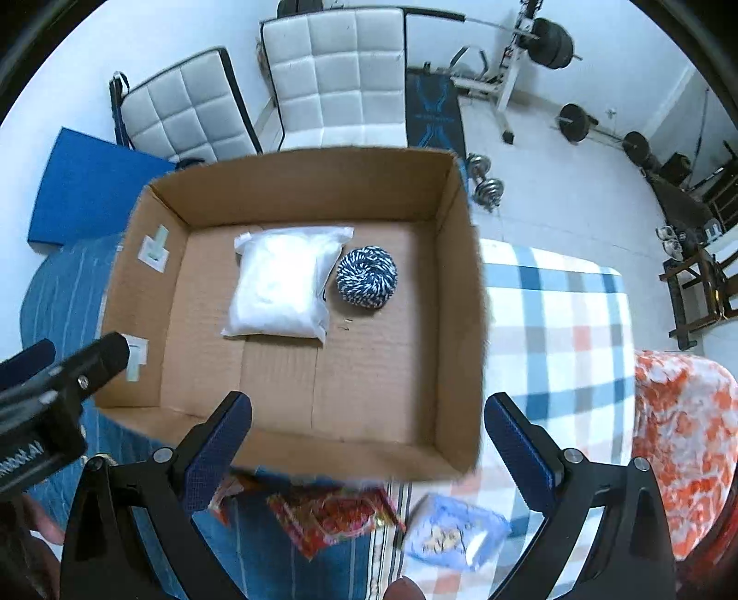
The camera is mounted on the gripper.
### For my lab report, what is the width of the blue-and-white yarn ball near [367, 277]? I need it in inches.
2.1 inches

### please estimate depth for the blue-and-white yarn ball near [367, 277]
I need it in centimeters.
24.2 centimeters

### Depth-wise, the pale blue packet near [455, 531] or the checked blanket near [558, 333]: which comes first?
The pale blue packet

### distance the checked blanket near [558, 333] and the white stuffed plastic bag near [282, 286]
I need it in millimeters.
297 millimeters

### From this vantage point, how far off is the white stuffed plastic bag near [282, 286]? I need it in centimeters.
24.2 centimeters

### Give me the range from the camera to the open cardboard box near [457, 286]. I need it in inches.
8.8 inches

